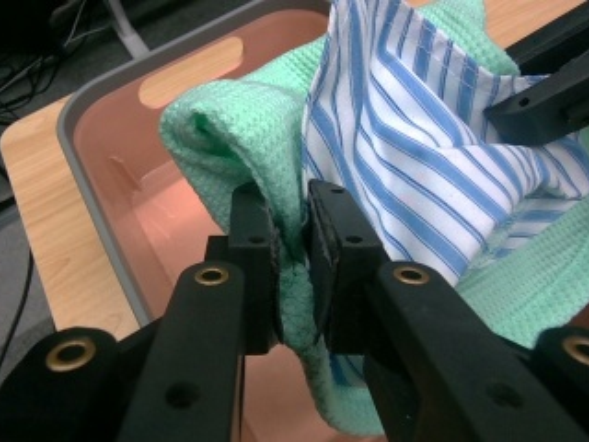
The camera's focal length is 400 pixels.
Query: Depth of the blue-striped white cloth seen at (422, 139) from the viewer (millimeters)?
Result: 122 millimetres
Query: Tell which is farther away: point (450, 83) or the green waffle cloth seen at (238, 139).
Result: point (450, 83)
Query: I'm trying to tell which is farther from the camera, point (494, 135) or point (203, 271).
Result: point (494, 135)
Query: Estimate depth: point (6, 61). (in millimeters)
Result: 1576 millimetres
